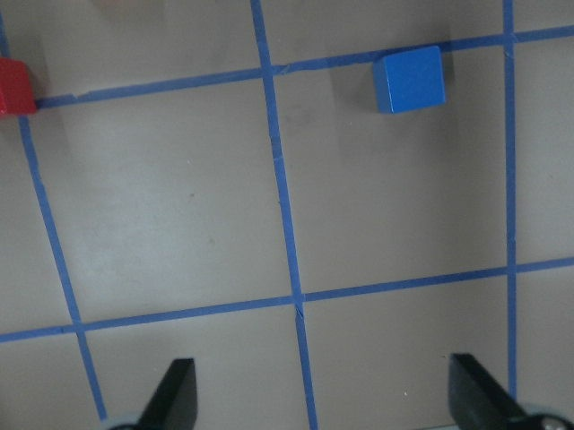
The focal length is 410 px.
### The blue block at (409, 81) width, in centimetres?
6.1 cm

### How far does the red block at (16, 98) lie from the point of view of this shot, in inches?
14.9 in

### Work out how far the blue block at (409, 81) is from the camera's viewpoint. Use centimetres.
36.2 cm

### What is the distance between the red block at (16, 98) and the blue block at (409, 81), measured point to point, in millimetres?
355 mm

